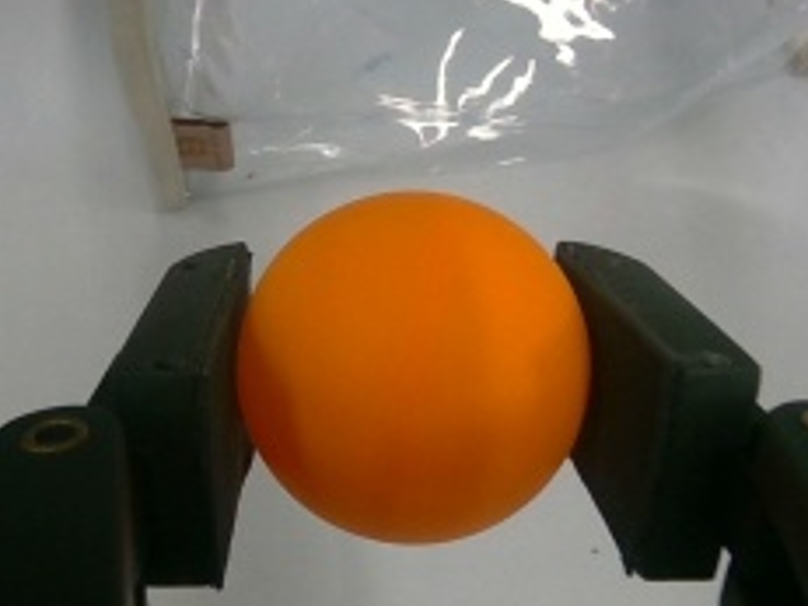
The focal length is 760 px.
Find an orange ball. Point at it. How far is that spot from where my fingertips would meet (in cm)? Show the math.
Where the fingertips would meet: pixel (408, 366), depth: about 11.2 cm
Orange ball: pixel (414, 366), depth: about 8.3 cm
Ahead = object depth - fingertip depth = 8.3 - 11.2 = -2.9 cm
Right of the fingertips: about -0.2 cm
Down from the fingertips: about -0.2 cm
Distance = sqrt(ahead^2 + right^2 + down^2) = sqrt((-2.9)^2 + (-0.2)^2 + (-0.2)^2) = 2.9 cm
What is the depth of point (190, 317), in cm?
8.8
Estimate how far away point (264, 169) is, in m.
0.28
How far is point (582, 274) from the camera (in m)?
0.10
